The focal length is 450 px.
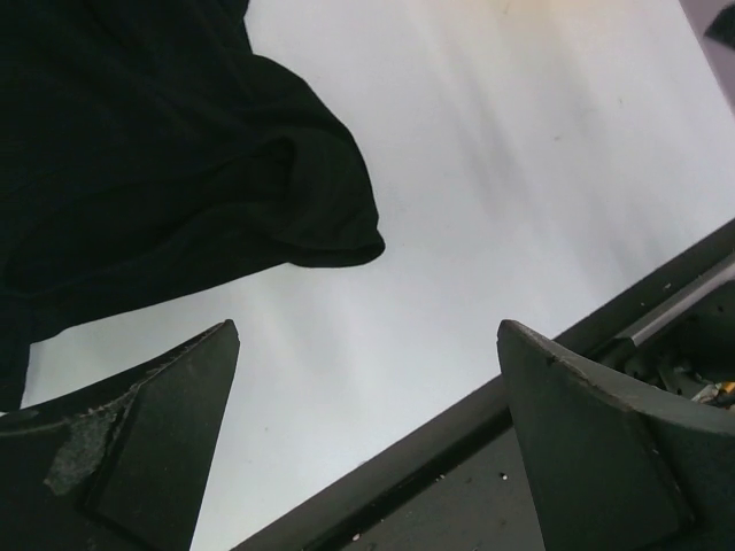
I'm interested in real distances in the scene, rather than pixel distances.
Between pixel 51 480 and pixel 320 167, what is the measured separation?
266 mm

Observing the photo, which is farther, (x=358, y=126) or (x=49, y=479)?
(x=358, y=126)

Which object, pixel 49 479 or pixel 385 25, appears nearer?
pixel 49 479

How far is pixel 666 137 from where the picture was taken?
0.492m

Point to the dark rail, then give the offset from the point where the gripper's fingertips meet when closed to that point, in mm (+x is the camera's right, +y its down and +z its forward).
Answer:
[459, 459], offset (73, 127, 209)

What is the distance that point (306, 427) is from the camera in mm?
322

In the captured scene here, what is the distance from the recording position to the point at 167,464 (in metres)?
0.099

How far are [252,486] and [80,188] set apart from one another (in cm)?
21.6

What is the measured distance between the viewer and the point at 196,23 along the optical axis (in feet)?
0.936

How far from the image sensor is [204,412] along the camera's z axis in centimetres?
12.0

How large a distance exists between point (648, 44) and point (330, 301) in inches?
18.80

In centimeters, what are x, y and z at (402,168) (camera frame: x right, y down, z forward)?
(2.6, -9.3, 37.7)

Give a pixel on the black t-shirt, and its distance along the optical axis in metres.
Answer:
(148, 148), 0.270 metres

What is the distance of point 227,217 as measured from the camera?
290mm

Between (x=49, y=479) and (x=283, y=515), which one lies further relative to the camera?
(x=283, y=515)

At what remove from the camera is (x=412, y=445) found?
0.346 m

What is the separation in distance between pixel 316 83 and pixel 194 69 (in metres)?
0.103

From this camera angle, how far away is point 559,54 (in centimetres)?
45.8

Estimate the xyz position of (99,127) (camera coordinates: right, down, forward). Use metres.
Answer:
(-0.157, -0.088, 0.257)
